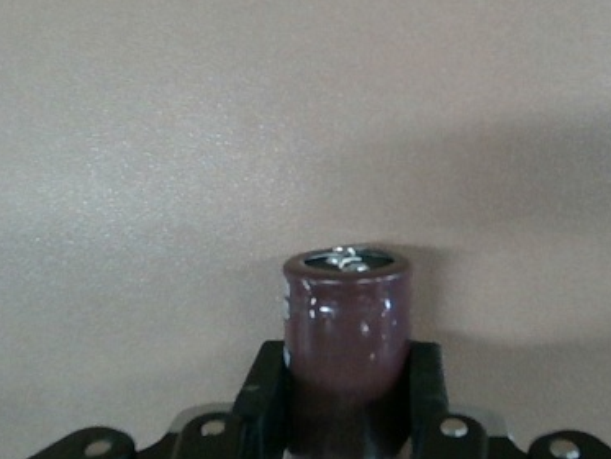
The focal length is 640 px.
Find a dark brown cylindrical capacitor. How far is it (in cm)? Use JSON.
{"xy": [348, 297], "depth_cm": 12.9}
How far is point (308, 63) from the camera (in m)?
0.173
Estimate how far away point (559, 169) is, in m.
0.168
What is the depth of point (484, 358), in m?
0.168
